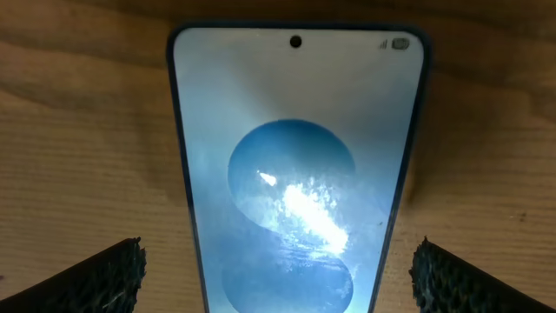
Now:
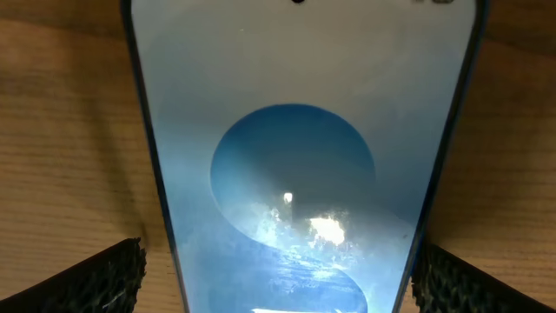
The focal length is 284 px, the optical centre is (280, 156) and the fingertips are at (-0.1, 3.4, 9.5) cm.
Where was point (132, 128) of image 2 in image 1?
[167, 136]
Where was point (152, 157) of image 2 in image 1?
[182, 162]
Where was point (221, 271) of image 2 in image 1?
[233, 252]
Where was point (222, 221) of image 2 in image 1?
[235, 210]
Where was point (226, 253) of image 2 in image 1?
[237, 237]
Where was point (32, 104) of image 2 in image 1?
[88, 117]
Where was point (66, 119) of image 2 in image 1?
[113, 129]
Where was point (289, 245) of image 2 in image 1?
[288, 230]
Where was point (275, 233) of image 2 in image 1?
[278, 220]
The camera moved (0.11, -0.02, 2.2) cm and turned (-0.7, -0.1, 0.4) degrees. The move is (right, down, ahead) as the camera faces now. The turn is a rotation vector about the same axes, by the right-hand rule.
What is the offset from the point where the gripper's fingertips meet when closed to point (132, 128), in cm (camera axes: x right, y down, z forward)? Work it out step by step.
Same point in image 1: (167, 136)
Lens distortion: small
Without the rotation = (167, 136) rotated by (0.7, 0.1, -0.4) degrees = (167, 133)
Disparity in x = 167 − 132 = 35 px
Pixels from centre = 167 − 280 = -113 px
Depth = (focal length × move right − pixels from centre × move ahead) / disparity = (284 × 0.11 − (-113) × 2.2) / 35 = (31.24 − (-248.6)) / 35 = 279.84 / 35 = 8.0 cm
Right of the camera = (x − centre x) × depth / focal length = (132 − 280) × 8.0 / 284 = -4.2 cm
Down from the camera = (y − centre y) × depth / focal length = (128 − 156) × 8.0 / 284 = -0.8 cm
Offset = (right, down, depth) − fingertips = (-4.2, -0.8, 8.0) − (-0.1, 3.4, 9.5) = (-4.1, -4.2, -1.5) cm
Between the fingers? no
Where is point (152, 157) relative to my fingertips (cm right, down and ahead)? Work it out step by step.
Same point in image 1: (182, 162)
Lens distortion: small
Without the rotation = (182, 162) rotated by (0.7, 0.1, -0.4) degrees = (183, 159)
Disparity in x = 183 − 152 = 31 px
Pixels from centre = 183 − 280 = -97 px
Depth = (focal length × move right − pixels from centre × move ahead) / disparity = (284 × 0.11 − (-97) × 2.2) / 31 = (31.24 − (-213.4)) / 31 = 244.64 / 31 = 7.9 cm
Right of the camera = (x − centre x) × depth / focal length = (152 − 280) × 7.9 / 284 = -3.6 cm
Down from the camera = (y − centre y) × depth / focal length = (157 − 156) × 7.9 / 284 = 0.0 cm
Offset = (right, down, depth) − fingertips = (-3.6, 0.0, 7.9) − (-0.1, 3.4, 9.5) = (-3.5, -3.4, -1.6) cm
Between the fingers? no
